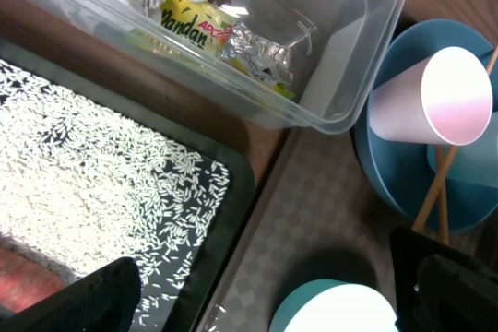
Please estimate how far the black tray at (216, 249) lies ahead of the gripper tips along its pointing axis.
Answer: Something like 12.2 centimeters.
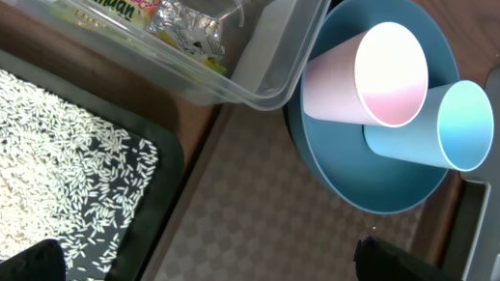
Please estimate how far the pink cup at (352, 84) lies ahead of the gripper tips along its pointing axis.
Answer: Something like 15.3 centimeters.
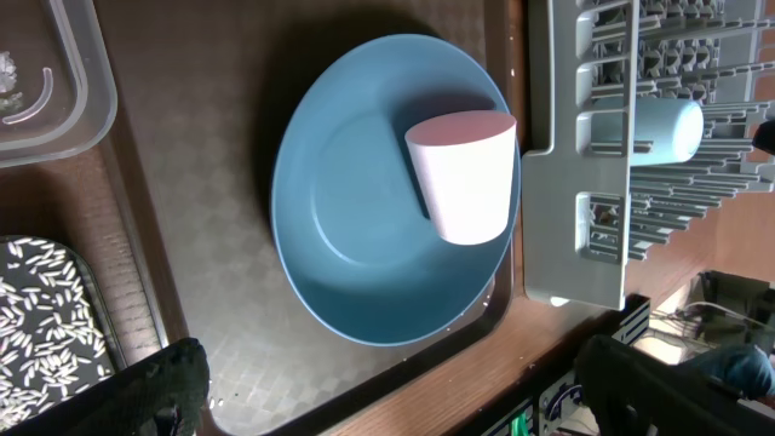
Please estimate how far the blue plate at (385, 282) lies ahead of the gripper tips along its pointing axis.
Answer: Something like 18.4 centimeters.
